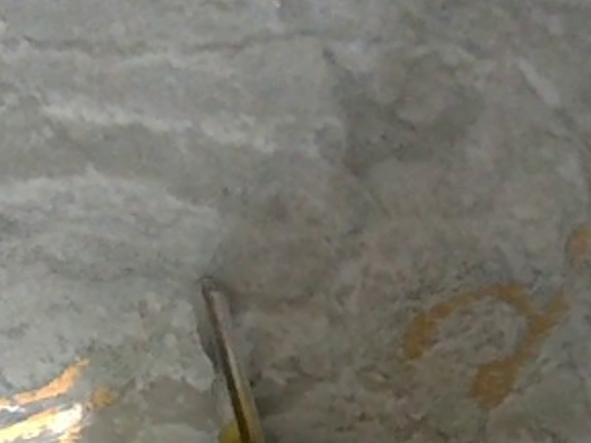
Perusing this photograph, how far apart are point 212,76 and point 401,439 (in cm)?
4.6

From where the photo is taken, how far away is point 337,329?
0.089 meters

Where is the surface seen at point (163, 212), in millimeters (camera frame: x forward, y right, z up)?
(88, -15, 1)

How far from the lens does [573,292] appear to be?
0.286 ft

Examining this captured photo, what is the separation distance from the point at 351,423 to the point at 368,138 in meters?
0.032

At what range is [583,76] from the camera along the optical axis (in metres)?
0.082

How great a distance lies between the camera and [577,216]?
8.5 cm

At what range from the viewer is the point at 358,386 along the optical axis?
0.091m

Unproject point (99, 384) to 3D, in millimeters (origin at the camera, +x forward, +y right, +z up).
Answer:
(92, -23, -19)

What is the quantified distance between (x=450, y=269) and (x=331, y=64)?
25mm

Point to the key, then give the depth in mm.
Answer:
(230, 384), 91 mm

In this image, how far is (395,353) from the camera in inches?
3.52

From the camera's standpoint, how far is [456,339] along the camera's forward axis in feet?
0.291

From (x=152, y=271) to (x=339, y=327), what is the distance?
0.071 ft

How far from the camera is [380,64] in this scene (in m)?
0.083
